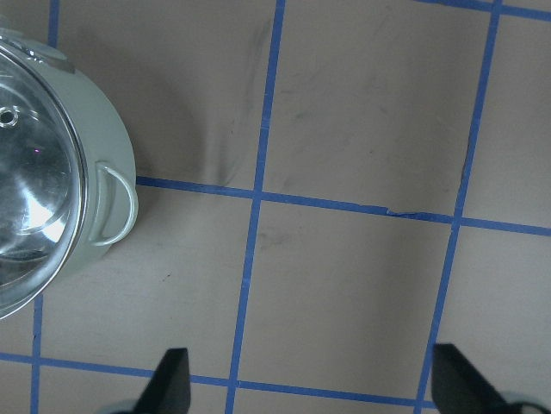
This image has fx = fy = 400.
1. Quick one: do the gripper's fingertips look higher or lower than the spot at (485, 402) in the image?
Higher.
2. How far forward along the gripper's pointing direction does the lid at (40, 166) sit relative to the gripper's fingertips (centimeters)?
Roughly 26.4 cm.
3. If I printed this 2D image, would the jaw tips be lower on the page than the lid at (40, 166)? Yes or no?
Yes.
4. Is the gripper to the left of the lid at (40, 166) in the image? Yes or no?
no
